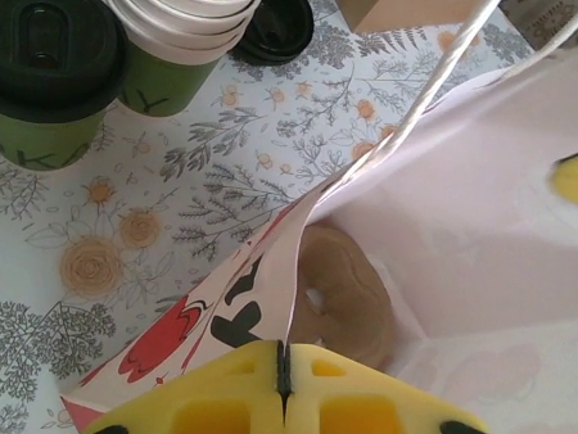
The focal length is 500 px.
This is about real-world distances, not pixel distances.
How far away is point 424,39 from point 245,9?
1.135 feet

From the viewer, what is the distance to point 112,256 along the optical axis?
0.340 meters

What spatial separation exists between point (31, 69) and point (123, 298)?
6.45 inches

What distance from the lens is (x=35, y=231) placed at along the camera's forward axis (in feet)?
1.064

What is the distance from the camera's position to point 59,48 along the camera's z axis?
9.71 inches

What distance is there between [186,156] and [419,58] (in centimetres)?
30.2

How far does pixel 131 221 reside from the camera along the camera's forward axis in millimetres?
354

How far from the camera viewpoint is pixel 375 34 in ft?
1.735

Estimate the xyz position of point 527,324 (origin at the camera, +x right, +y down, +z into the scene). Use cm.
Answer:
(11.9, 5.3, 25.6)

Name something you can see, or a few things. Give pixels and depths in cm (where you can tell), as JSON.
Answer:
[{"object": "paper bag", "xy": [501, 262]}, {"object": "takeout coffee", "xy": [34, 69], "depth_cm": 22.8}]

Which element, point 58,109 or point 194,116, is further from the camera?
point 194,116

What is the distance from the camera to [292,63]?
0.467 metres

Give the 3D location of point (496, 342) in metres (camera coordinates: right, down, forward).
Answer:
(0.108, 0.065, 0.268)

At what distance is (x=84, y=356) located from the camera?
314mm

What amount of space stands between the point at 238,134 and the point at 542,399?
284 millimetres

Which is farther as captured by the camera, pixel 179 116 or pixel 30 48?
pixel 179 116

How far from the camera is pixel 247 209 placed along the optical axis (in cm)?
39.5

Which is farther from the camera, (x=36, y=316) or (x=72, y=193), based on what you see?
(x=72, y=193)
